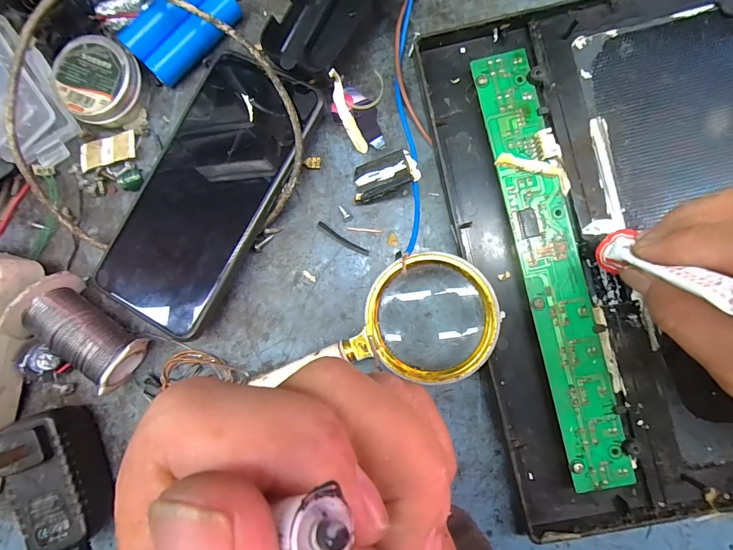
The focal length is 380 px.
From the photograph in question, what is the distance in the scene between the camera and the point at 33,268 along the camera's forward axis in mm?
220

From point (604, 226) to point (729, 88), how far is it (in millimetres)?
106

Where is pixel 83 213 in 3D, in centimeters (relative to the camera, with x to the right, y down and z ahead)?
(-17.8, -3.9, 24.2)

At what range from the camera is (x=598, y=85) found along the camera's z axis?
0.219 metres

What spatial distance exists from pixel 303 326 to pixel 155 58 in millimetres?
181

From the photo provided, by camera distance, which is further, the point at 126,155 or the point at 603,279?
the point at 126,155

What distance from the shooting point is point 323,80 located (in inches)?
8.43

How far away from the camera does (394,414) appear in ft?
0.285

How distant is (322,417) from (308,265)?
0.533ft

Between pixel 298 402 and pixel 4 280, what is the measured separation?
22.1cm

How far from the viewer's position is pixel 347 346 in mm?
207

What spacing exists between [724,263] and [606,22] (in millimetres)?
158

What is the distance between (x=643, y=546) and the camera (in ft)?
0.683

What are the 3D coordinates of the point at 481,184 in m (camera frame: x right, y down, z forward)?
(0.066, -0.052, 0.221)

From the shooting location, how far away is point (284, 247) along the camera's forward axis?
0.233m

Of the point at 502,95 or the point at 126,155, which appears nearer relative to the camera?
the point at 502,95

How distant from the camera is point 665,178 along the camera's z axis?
0.213 meters

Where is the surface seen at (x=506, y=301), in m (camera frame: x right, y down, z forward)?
(0.079, 0.015, 0.217)

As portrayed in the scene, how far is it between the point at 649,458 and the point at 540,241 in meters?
0.128

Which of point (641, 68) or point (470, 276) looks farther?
point (641, 68)

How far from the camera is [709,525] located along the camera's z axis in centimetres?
20.6
